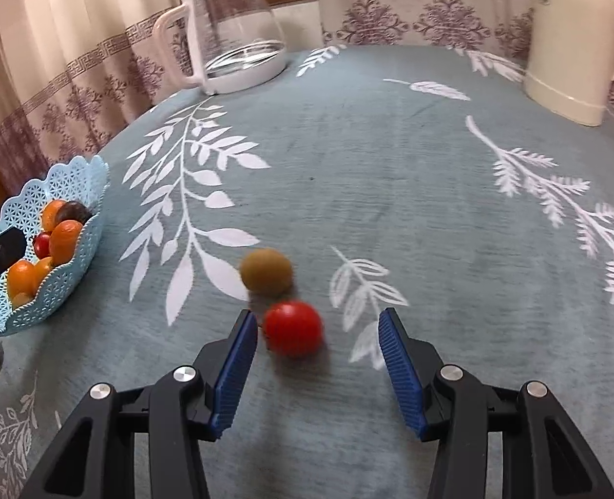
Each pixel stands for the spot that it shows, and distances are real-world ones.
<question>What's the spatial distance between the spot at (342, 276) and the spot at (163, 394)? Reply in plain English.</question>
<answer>I'd say 11.6 cm.</answer>
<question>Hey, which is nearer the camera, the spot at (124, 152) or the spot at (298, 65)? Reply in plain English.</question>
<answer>That's the spot at (124, 152).</answer>
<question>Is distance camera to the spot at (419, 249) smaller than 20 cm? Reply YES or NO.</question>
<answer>YES.</answer>
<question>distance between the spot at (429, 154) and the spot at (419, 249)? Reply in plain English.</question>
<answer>It comes to 9.7 cm.</answer>
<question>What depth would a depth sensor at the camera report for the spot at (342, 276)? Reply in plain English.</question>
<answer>The camera is 16.4 cm from the spot at (342, 276).</answer>
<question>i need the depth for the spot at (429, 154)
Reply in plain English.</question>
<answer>About 21.6 cm from the camera.</answer>
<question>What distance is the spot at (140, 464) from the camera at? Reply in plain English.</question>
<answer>It's 10.7 cm away.</answer>
